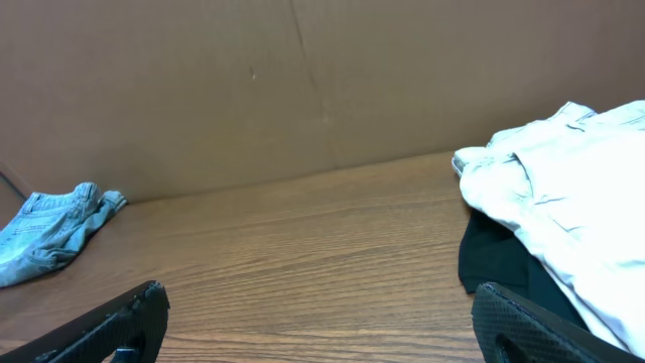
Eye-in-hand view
How far must the jaws travel forward to reach the level of the black cloth at (x=496, y=258)? I need it in centimetres. Return JSON. Answer: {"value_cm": 18.9}
left/right distance from the fingertips to the black cloth at (x=496, y=258)
I need it in centimetres. Return JSON. Count left as positive. Answer: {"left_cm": -17.3}
